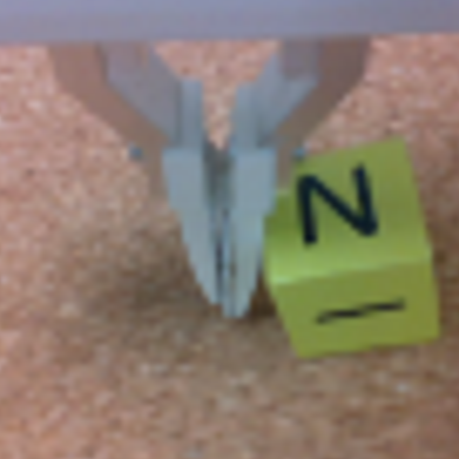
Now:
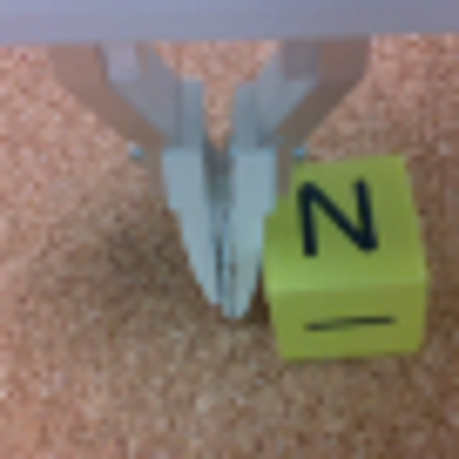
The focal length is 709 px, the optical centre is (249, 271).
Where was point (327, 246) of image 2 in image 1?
moved
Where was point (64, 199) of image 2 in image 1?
out of view
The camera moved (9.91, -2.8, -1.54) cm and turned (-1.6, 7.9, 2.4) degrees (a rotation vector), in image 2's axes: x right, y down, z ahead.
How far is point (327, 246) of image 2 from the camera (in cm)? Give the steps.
Same point in image 1: it moved, so can't triangulate
Depth by eye ≈ 15.5 cm
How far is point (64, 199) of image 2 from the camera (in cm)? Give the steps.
Same point in image 1: out of view, so can't triangulate
Depth by eye ≈ 22.0 cm
